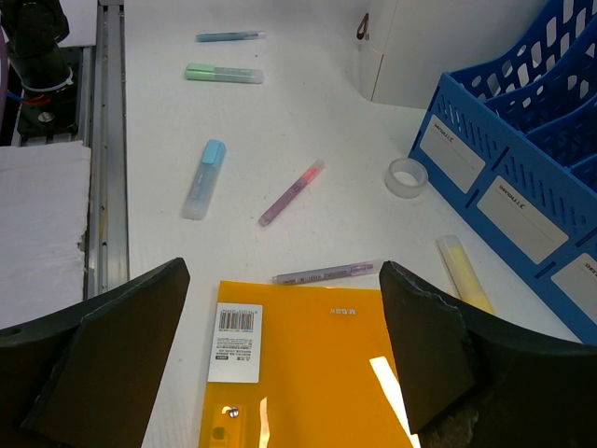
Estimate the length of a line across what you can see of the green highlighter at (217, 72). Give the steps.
Real span: about 11.7 cm
Opposite edges: (186, 71), (263, 75)
Apparent span = sqrt((263 - 186)^2 + (75 - 71)^2) = 77 px
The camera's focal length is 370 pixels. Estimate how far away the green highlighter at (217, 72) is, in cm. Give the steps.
Distance from the camera = focal length * real span / apparent span = 370 * 11.7 / 77 = 56.2 cm
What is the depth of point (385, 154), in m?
0.49
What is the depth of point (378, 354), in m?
0.33
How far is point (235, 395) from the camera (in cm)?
30.0
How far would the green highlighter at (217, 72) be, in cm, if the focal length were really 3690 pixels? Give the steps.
Distance from the camera = focal length * real span / apparent span = 3690 * 11.7 / 77 = 560.7 cm
